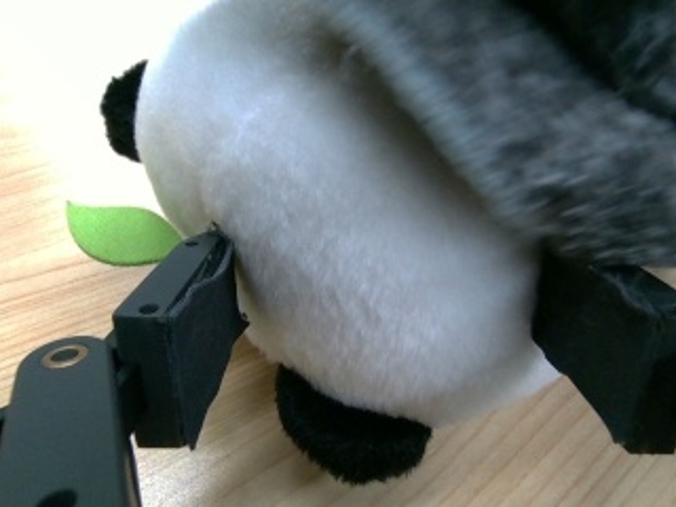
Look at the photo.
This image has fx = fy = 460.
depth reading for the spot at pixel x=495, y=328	82 millimeters.
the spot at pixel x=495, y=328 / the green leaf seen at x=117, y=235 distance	147 millimeters.
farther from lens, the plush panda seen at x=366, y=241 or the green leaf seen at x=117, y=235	The green leaf.
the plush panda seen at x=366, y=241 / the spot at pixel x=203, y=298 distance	28 millimeters.
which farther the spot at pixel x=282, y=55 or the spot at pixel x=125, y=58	The spot at pixel x=125, y=58.
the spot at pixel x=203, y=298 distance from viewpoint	72 millimeters.
